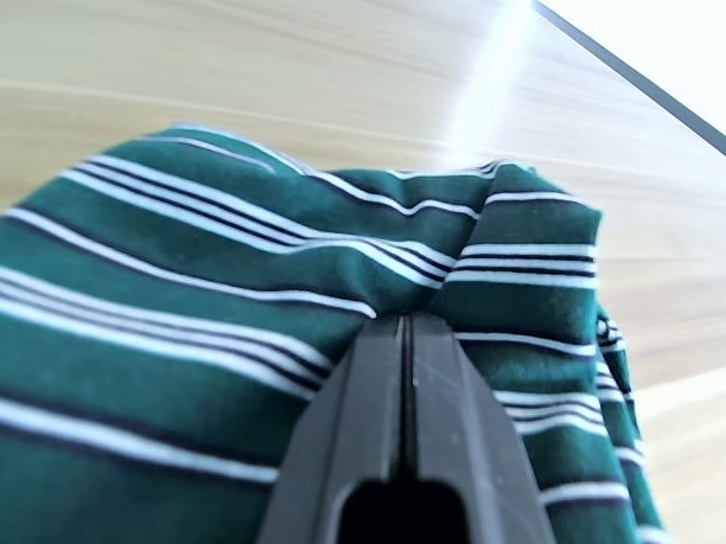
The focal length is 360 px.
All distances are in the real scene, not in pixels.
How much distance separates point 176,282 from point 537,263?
0.089 meters

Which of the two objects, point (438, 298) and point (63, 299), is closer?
point (63, 299)

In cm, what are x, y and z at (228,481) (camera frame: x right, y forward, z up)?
(-2.4, 6.3, -3.7)

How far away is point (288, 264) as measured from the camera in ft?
0.307

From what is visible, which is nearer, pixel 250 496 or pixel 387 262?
pixel 250 496

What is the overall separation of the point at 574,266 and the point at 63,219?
11.9cm

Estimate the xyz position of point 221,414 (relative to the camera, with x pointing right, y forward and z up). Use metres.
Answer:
(-0.026, 0.067, -0.027)

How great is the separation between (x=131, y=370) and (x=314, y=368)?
34 millimetres

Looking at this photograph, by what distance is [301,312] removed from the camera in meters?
0.085

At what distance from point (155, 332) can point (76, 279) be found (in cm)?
2.0

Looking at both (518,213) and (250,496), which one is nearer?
(250,496)

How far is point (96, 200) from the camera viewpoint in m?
0.085

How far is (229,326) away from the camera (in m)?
0.077

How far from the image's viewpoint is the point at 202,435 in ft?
0.212

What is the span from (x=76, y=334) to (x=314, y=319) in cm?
4.5

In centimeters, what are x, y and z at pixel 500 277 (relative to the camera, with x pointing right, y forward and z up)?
(3.7, 9.7, -0.2)

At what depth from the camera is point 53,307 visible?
69mm

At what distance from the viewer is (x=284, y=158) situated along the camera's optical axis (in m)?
0.120

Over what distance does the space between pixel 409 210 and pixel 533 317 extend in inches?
1.98

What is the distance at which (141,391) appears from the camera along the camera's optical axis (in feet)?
0.211

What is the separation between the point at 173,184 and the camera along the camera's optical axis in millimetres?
95
